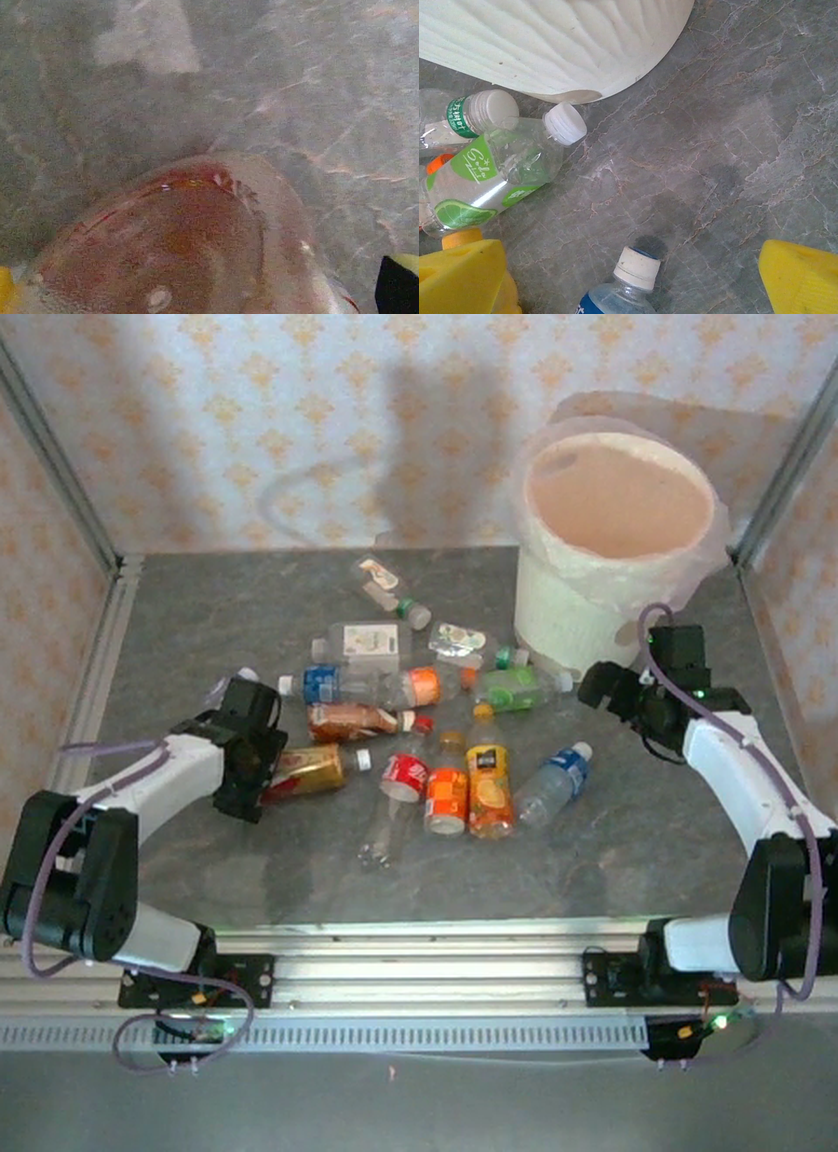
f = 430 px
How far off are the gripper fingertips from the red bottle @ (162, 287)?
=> 17 mm
